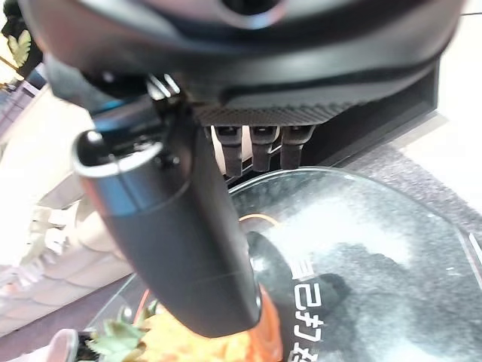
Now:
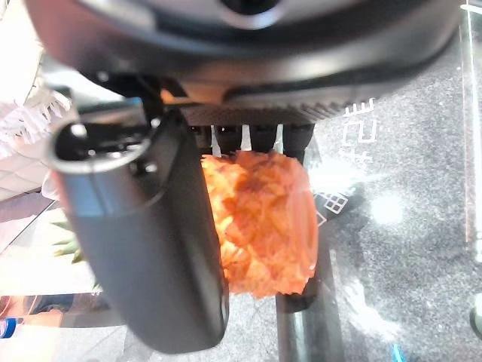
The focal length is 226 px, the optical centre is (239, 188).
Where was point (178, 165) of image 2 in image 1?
on the gripper
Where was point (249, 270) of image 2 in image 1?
out of view
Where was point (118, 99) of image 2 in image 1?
moved
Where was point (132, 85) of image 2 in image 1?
on the gripper
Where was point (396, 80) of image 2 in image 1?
on the gripper
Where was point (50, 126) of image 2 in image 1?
[41, 275]
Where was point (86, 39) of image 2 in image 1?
on the gripper
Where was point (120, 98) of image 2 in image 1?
moved
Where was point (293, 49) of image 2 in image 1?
on the gripper
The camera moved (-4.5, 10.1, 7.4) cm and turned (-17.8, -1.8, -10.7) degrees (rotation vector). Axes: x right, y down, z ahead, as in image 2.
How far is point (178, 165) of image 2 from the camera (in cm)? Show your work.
In image 1: it moves with the camera, so can't triangulate
Estimated depth ≈ 5.7 cm
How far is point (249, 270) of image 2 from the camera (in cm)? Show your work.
In image 1: out of view, so can't triangulate
Estimated depth ≈ 9.4 cm
